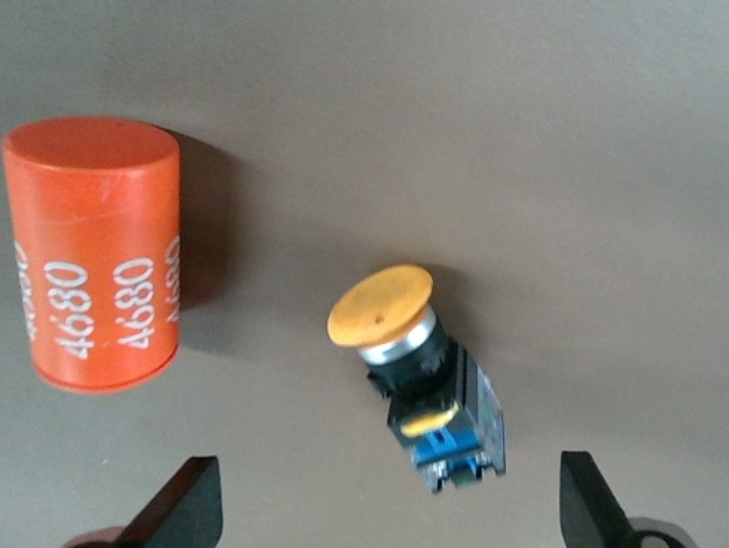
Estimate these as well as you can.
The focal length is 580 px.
Let's figure out how wide the yellow button at pixel 384,306 is. Use cm. Return JSON.
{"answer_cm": 3.8}
How far into the scene is the yellow button at pixel 384,306, counting from the camera? Use cm. Return JSON.
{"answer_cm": 18.8}
Please give distance of the yellow button at pixel 384,306 from the orange cylinder at pixel 92,182. Use cm. Return JSON.
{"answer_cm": 9.2}
The orange cylinder length? Use cm. Return JSON.
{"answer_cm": 8.9}
Along the viewing direction, how far away is the orange cylinder? Use cm. Return JSON.
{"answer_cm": 15.9}
